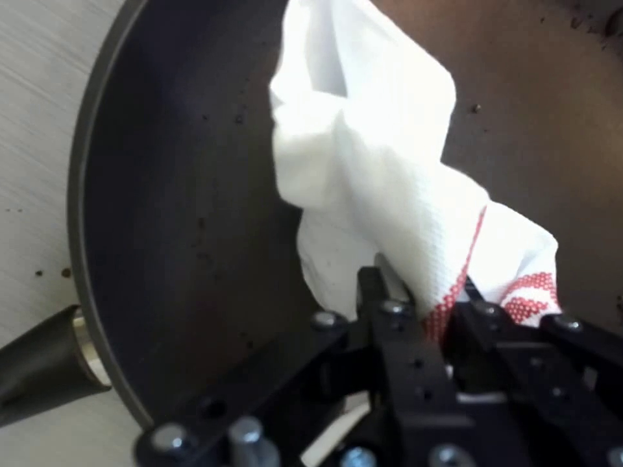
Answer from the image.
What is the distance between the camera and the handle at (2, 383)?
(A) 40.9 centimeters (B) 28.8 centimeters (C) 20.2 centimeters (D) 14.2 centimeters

(C)

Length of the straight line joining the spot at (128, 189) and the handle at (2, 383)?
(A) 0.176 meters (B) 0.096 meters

(B)

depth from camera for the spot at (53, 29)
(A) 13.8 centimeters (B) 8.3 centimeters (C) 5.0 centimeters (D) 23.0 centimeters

(D)

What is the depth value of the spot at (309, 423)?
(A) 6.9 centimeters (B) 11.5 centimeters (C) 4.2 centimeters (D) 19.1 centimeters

(B)

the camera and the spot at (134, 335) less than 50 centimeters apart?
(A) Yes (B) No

(A)

